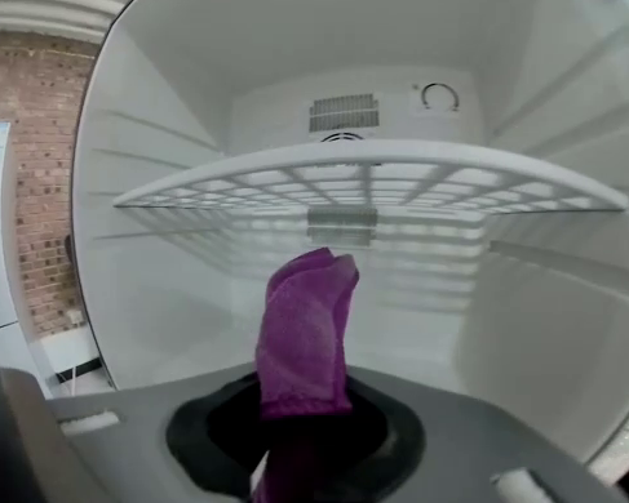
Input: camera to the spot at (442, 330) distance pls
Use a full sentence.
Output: Seen from the camera, the spot at (442, 330) lies at a depth of 8.4 inches.
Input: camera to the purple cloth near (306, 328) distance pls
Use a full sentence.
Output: Seen from the camera, the purple cloth near (306, 328) lies at a depth of 3.4 inches.
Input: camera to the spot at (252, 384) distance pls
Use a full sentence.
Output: Seen from the camera, the spot at (252, 384) lies at a depth of 2.8 inches.
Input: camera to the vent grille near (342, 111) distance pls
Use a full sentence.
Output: Seen from the camera, the vent grille near (342, 111) lies at a depth of 8.6 inches.
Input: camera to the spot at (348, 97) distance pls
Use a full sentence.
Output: Seen from the camera, the spot at (348, 97) lies at a depth of 8.4 inches.
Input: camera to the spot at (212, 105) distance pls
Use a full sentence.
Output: Seen from the camera, the spot at (212, 105) lies at a depth of 8.5 inches.
